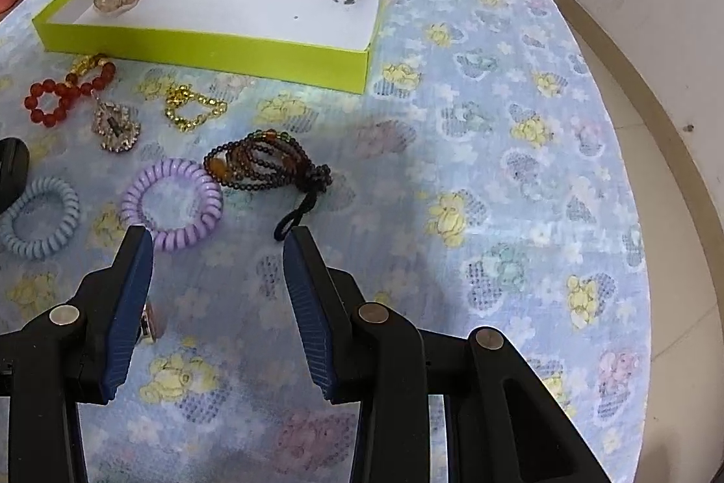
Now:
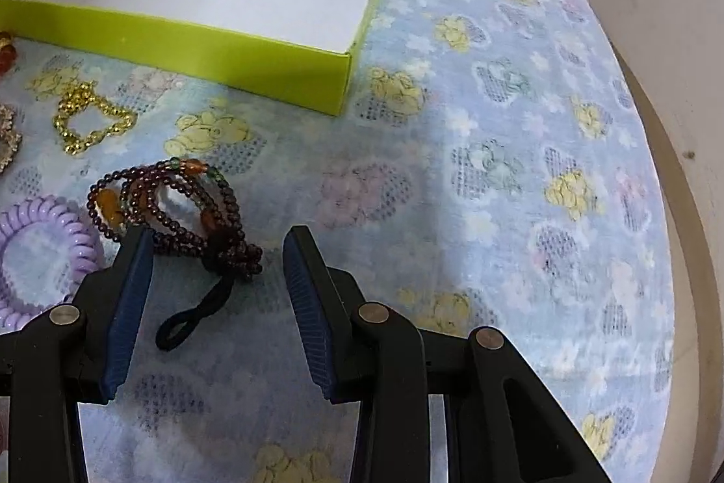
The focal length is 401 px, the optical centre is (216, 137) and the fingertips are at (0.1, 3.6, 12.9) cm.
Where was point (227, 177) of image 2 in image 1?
[297, 136]
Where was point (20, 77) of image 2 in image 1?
[125, 85]
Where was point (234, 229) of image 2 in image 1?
[308, 163]
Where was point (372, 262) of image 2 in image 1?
[395, 176]
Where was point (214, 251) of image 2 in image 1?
[302, 173]
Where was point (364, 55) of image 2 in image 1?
[376, 55]
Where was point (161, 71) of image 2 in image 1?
[237, 75]
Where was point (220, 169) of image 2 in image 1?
[291, 131]
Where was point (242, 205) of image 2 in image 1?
[308, 152]
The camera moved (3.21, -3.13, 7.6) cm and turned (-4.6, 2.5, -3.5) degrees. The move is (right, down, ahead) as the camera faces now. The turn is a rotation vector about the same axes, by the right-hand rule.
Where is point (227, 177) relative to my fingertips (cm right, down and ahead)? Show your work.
Match in image 1: (297, 136)
Lens distortion: small
Corrected for the turn = (297, 136) rotated by (4.6, -2.5, 3.5) degrees = (280, 108)
Parallax in y = 108 - 177 = -69 px
Pixels from centre = 108 - 137 = -29 px
Depth = (focal length * move down - pixels from centre * move ahead) / parallax = (401 * (-3.13) - (-29) * 7.6) / (-69) = (-1255.13 - (-220.4)) / (-69) = -1034.73 / (-69) = 15.0 cm
Right of the camera = (x - centre x) * depth / focal length = (227 - 216) * 15.0 / 401 = 0.4 cm
Down from the camera = (y - centre y) * depth / focal length = (177 - 137) * 15.0 / 401 = 1.5 cm
Offset = (right, down, depth) - fingertips = (0.4, 1.5, 15.0) - (0.1, 3.6, 12.9) = (0.3, -2.1, 2.1) cm
Would closing now pinch that exact spot? no
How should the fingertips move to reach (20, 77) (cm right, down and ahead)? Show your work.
Match in image 1: (125, 85)
Lens distortion: too large to triangulate
Depth by eye: about 19.6 cm
Right of the camera: about -10.6 cm
Down from the camera: about -3.2 cm
Offset = (right, down, depth) - fingertips = (-10.6, -3.2, 19.6) - (0.1, 3.6, 12.9) = (-10.7, -6.8, 6.7) cm
Would closing now pinch that exact spot? no
